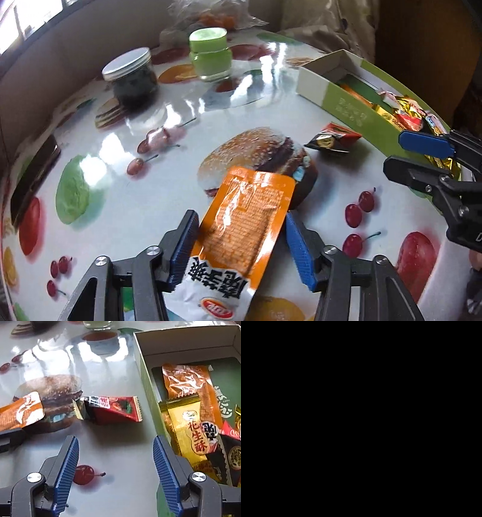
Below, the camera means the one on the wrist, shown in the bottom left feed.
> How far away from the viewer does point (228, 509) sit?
About 7.0 cm
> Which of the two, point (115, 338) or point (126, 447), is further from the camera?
Point (115, 338)
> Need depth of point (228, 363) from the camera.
About 20.5 cm
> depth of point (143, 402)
About 19.1 cm
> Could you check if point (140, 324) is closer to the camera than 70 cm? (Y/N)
Y
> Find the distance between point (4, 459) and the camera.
About 16.5 cm
